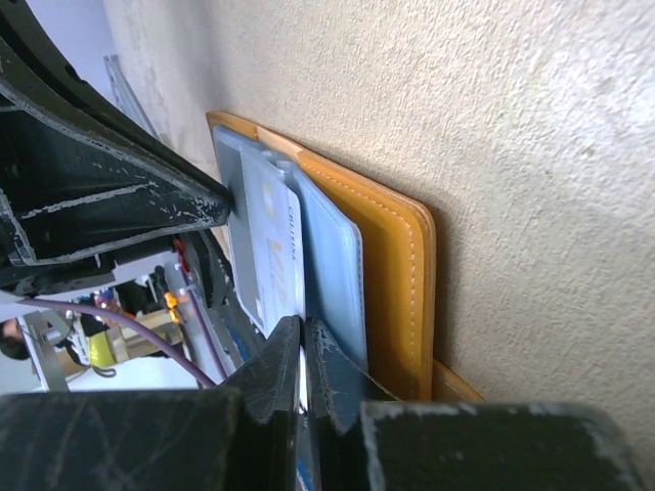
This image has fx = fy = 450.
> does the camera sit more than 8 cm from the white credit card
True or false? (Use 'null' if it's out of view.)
True
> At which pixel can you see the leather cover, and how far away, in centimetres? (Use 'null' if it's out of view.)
(394, 277), 10 cm
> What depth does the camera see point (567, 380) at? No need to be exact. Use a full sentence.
The range from the camera to point (567, 380) is 8 cm.
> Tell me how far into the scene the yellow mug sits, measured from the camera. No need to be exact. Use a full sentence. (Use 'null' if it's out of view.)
null
